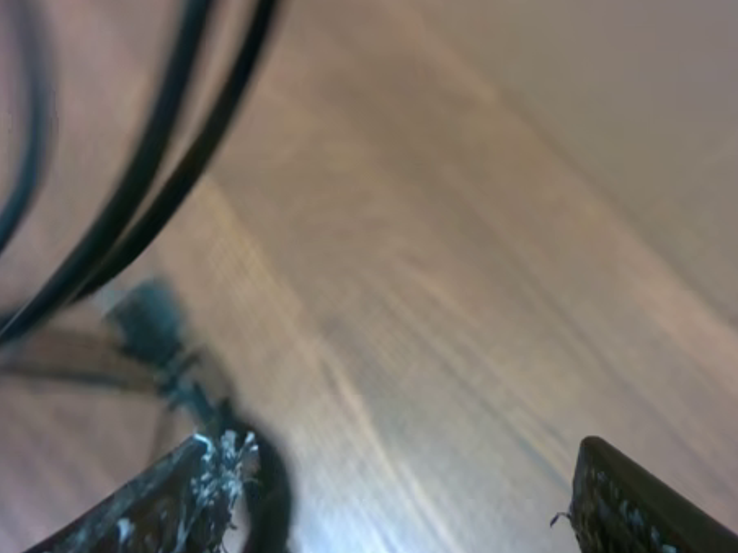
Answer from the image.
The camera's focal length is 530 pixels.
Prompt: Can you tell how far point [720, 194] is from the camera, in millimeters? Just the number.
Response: 481

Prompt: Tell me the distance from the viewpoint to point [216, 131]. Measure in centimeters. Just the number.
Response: 52.4

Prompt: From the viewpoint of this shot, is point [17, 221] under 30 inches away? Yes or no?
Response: yes

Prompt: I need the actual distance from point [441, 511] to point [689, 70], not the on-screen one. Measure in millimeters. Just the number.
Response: 441

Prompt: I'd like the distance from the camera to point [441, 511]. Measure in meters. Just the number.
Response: 0.369

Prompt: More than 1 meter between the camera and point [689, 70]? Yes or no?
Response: no

